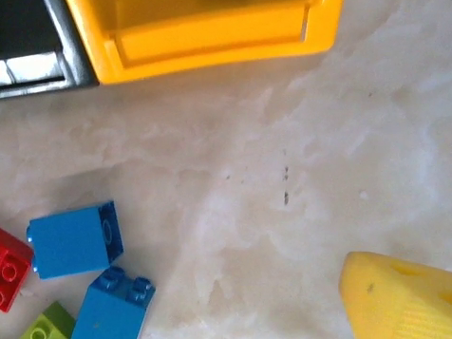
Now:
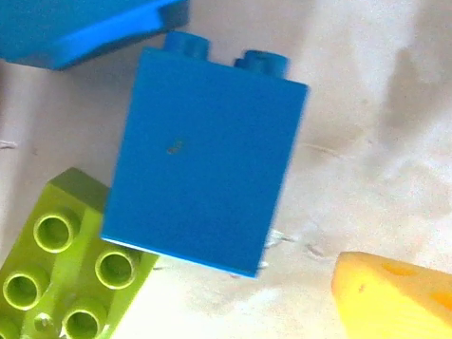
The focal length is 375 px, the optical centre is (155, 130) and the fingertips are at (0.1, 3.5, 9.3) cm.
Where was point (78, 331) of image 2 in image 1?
out of view
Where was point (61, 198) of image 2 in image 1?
[44, 321]
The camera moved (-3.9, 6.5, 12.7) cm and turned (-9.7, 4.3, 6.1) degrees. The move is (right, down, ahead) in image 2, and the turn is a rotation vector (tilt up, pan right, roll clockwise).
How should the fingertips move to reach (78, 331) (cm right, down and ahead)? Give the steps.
In image 1: out of view, so can't triangulate
Depth ≈ 8.5 cm
Right of the camera = (x − centre x) × depth / focal length = (78 − 155) × 8.5 / 375 = -1.7 cm
Down from the camera = (y − centre y) × depth / focal length = (331 − 130) × 8.5 / 375 = 4.6 cm
Offset = (right, down, depth) − fingertips = (-1.7, 4.6, 8.5) − (0.1, 3.5, 9.3) = (-1.8, 1.1, -0.8) cm
Between the fingers? yes
